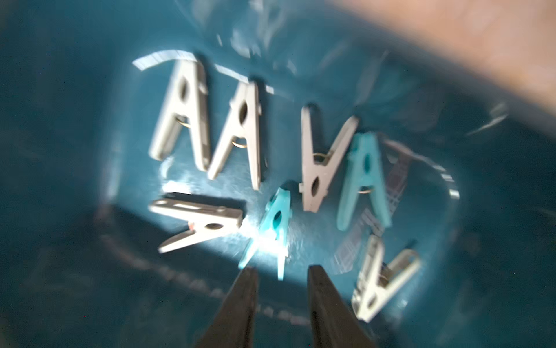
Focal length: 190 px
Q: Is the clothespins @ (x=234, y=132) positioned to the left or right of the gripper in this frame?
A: left
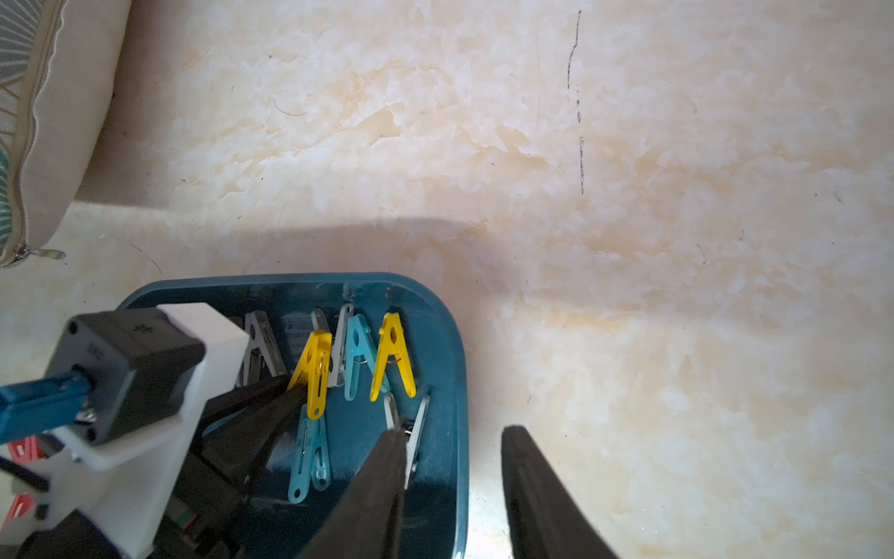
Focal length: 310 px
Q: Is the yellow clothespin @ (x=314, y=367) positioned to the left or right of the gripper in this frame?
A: left
